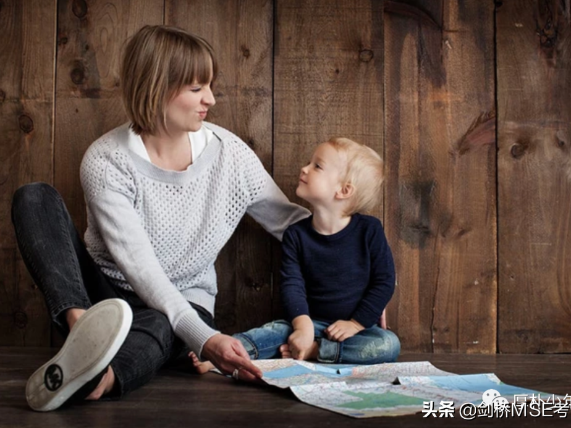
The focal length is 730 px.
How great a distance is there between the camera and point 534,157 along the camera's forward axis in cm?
186

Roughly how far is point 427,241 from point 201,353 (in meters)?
0.75

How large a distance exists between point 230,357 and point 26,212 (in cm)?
50

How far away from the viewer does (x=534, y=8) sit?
1865 mm

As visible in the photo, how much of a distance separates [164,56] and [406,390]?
0.86m

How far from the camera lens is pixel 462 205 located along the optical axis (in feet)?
6.12

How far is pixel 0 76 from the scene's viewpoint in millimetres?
1918

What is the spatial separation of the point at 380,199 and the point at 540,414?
829 mm

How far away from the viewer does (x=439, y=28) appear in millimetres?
1872

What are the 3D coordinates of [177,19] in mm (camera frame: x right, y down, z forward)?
(-279, -502, 1890)

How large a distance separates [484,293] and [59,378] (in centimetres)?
113

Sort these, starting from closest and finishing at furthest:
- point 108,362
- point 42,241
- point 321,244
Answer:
point 108,362, point 42,241, point 321,244

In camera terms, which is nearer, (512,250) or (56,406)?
(56,406)

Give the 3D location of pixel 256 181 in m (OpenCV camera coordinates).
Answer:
(-0.07, -0.08, 1.76)

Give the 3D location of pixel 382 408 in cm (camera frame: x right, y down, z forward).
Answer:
(15, 31, 115)

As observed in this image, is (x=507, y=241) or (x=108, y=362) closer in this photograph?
(x=108, y=362)

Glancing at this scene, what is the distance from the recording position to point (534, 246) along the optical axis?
185 centimetres

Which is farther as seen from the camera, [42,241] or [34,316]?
[34,316]

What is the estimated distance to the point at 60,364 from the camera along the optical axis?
1.11m

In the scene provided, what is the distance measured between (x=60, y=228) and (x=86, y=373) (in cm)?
45

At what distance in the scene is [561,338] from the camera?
6.07 feet

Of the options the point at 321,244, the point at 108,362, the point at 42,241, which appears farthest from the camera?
the point at 321,244

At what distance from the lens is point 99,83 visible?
1.91m
